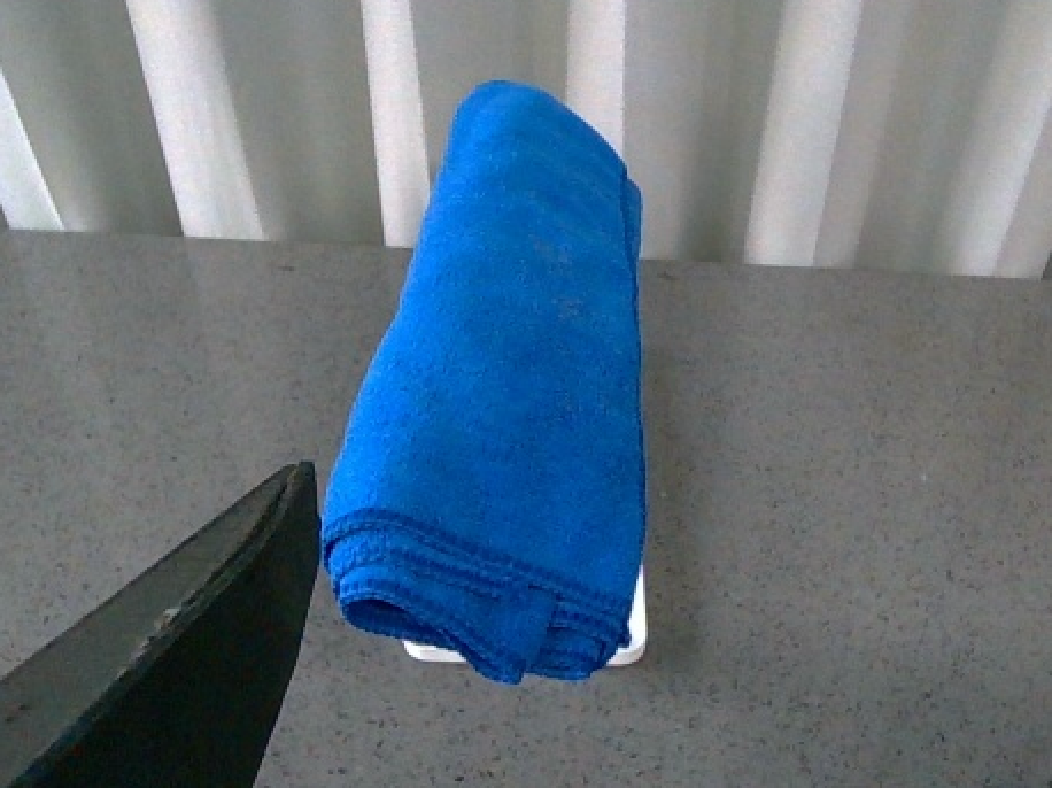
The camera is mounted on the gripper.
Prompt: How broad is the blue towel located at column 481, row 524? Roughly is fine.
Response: About 10 centimeters across.

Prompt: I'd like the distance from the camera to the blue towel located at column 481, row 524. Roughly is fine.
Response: Depth: 28 centimeters.

